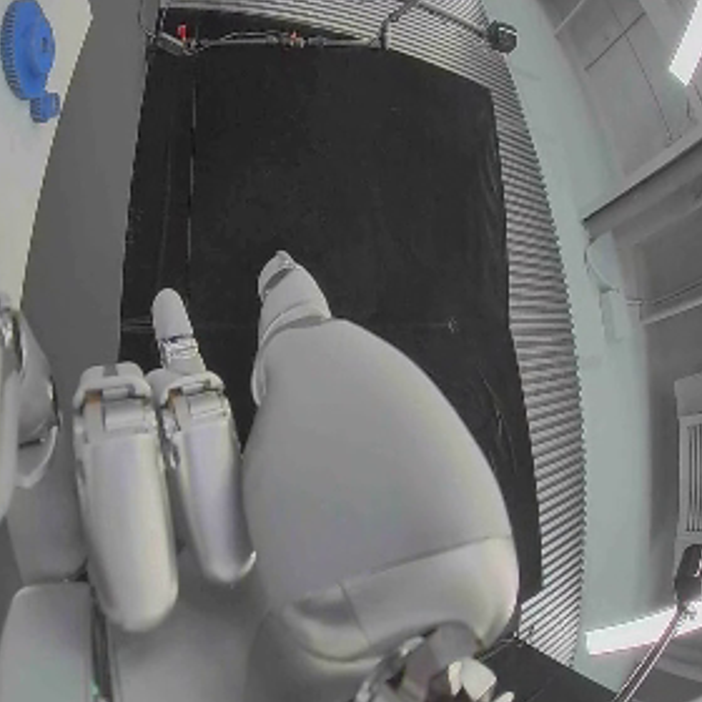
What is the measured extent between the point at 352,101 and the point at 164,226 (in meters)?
0.683

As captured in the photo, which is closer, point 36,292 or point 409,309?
point 36,292

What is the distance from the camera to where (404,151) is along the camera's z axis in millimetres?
1080

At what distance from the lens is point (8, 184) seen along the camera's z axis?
138 mm

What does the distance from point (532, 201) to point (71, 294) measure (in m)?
1.749

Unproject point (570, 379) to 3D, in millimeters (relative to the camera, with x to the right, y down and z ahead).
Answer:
(1043, 117, 1456)

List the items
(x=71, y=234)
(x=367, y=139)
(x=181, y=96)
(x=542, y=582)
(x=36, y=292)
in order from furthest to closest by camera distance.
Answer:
(x=542, y=582)
(x=367, y=139)
(x=181, y=96)
(x=71, y=234)
(x=36, y=292)

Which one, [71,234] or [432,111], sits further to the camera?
[432,111]

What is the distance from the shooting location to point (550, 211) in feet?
5.016

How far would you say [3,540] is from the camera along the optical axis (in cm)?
13.7

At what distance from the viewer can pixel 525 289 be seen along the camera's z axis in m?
1.355

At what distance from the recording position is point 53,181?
8.20 inches

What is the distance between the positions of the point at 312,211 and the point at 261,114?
0.934 ft

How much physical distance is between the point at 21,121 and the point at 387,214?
0.991 metres

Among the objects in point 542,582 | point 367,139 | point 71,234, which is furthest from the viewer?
point 542,582

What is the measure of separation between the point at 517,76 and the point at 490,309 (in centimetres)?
131.9

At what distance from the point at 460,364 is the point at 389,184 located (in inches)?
21.03

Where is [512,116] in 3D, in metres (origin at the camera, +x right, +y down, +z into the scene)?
(0.868, -0.925, 1.497)

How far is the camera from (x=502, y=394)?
1.230 meters

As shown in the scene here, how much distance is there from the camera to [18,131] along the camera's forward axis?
0.459 ft

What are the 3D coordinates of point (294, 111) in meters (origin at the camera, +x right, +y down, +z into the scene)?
(-0.152, -0.583, 0.916)

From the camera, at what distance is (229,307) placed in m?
0.836

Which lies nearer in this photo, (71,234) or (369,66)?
(71,234)
